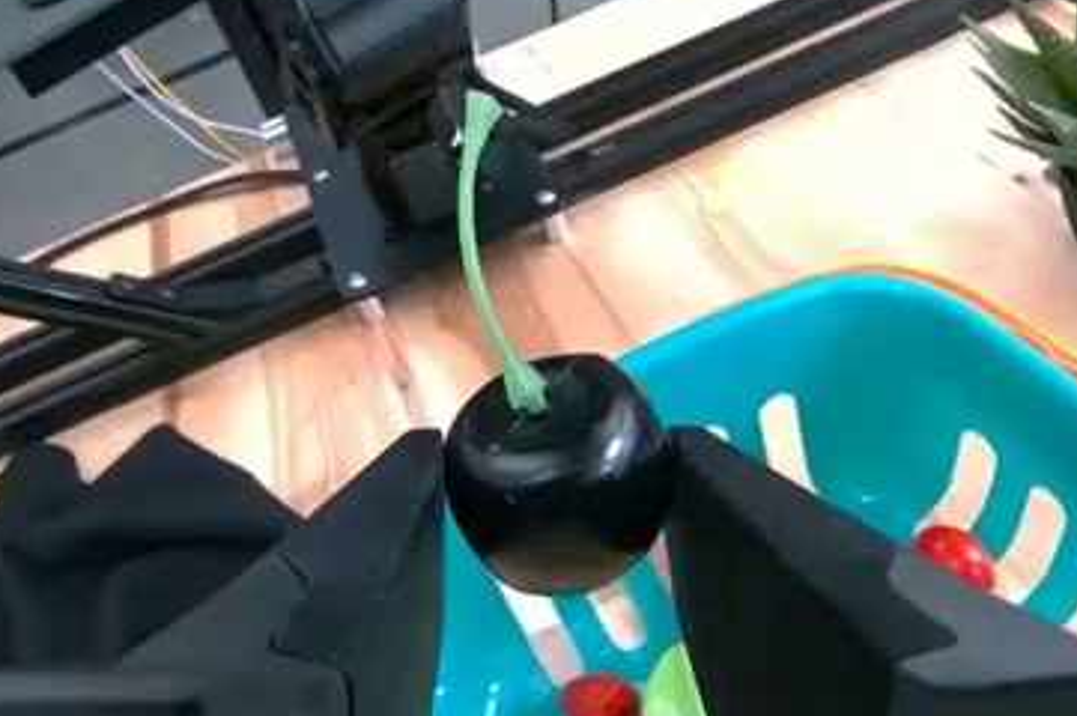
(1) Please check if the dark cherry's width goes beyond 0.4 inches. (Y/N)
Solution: Y.
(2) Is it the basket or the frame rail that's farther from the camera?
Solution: The frame rail.
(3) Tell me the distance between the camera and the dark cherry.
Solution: Approx. 3.7 inches.
